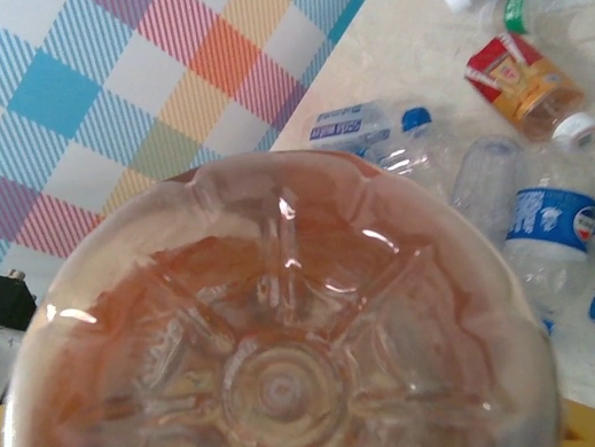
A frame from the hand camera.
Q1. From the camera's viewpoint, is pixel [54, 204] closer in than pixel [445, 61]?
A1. Nope

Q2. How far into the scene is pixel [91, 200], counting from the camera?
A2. 65.7 cm

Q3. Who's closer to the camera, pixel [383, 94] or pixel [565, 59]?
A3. Pixel [565, 59]

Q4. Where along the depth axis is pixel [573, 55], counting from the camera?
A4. 42.9 cm

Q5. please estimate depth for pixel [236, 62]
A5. 68.4 cm

